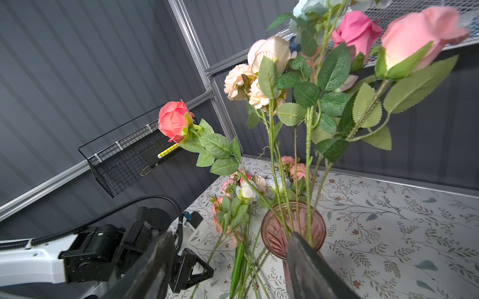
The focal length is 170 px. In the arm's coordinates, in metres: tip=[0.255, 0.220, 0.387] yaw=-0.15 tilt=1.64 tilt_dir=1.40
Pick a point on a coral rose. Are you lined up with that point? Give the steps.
Coral rose: pixel (174, 122)
Going straight down, the gripper lands: below the image
Gap right in the image ≈ -0.094 m
Gap up in the image ≈ 0.235 m
Image right, in the arm's axes = (cos(yaw), sin(yaw)) = (cos(-0.15), sin(-0.15)) = (0.989, -0.149)
Image up, in the arm's axes = (-sin(yaw), cos(yaw)) = (0.149, 0.989)
Move = gap right × image right + gap up × image up = -0.094 × (0.989, -0.149) + 0.235 × (0.149, 0.989) = (-0.058, 0.246) m
Target = tip + move = (0.255, 0.220) + (-0.058, 0.246) = (0.197, 0.466) m
Length of the move = √((-0.058)² + 0.246²) = 0.253 m
Lined up (within 0.02 m)? 0.253 ≥ 0.02, so no
